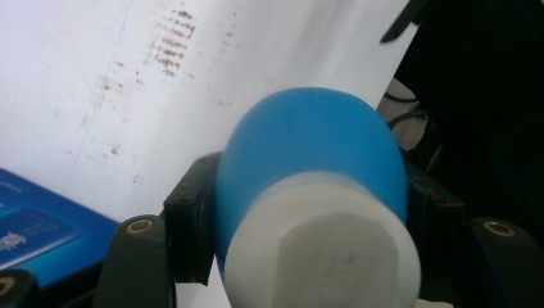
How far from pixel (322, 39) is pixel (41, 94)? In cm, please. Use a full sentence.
Pixel (41, 94) and pixel (322, 39) are 33.8 cm apart.
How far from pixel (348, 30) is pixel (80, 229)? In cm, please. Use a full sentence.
Pixel (80, 229) and pixel (348, 30) are 36.9 cm apart.
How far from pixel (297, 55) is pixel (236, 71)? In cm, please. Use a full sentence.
Pixel (236, 71) and pixel (297, 55) are 7.0 cm apart.
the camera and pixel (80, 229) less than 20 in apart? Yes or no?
yes
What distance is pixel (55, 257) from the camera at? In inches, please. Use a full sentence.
In camera coordinates, pixel (55, 257) has a depth of 10.2 in.
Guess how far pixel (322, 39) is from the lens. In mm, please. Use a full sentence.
The range from the camera to pixel (322, 39) is 308 mm.
